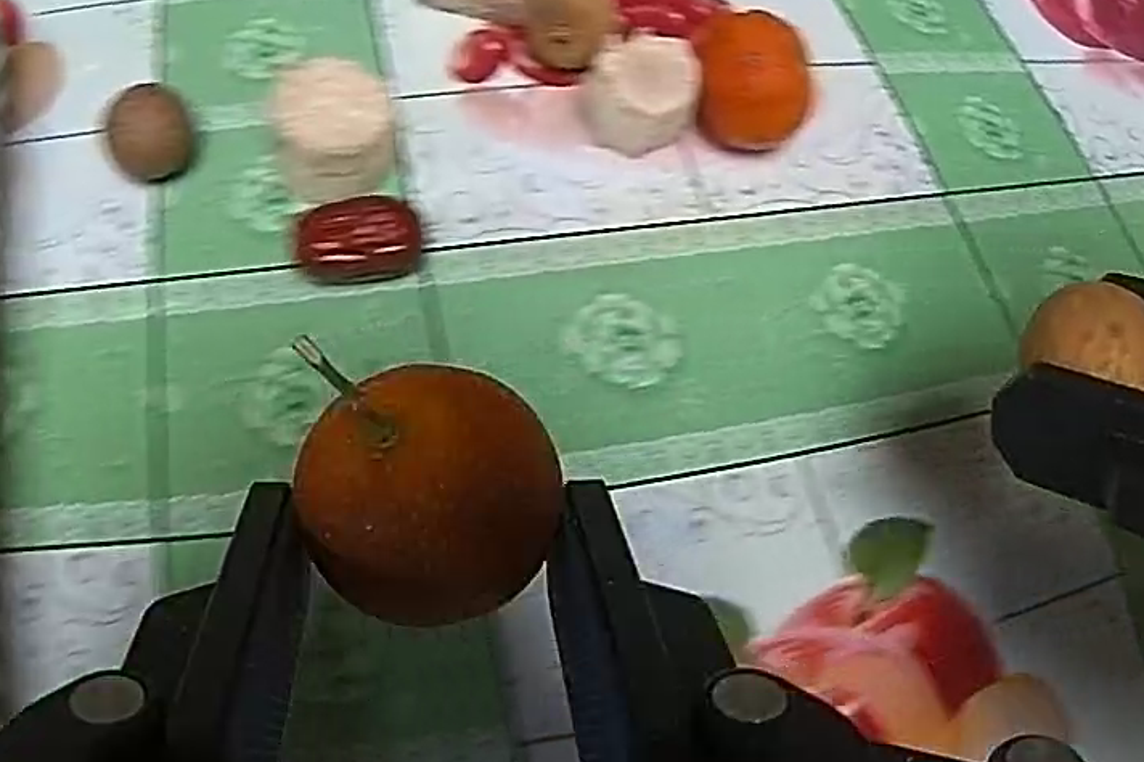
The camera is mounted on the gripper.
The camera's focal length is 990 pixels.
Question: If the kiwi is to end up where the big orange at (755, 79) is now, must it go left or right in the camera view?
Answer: right

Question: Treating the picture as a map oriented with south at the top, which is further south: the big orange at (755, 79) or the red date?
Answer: the big orange

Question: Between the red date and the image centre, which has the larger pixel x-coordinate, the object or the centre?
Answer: the centre

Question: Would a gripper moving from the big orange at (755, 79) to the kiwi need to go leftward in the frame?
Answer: yes

